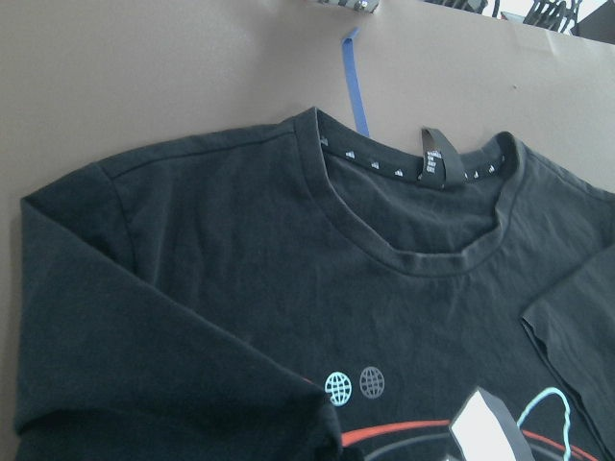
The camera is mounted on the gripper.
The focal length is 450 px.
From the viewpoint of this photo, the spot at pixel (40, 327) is 20.1 cm away.
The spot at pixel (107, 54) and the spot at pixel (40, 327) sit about 16.1 cm from each other.
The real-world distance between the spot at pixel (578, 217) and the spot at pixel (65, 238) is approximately 40.2 cm.
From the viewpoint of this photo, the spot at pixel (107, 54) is 26.4 cm away.
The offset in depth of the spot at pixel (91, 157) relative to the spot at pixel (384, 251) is -5.1 cm.
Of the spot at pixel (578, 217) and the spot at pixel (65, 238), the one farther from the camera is the spot at pixel (578, 217).
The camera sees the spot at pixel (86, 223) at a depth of 22.4 cm.
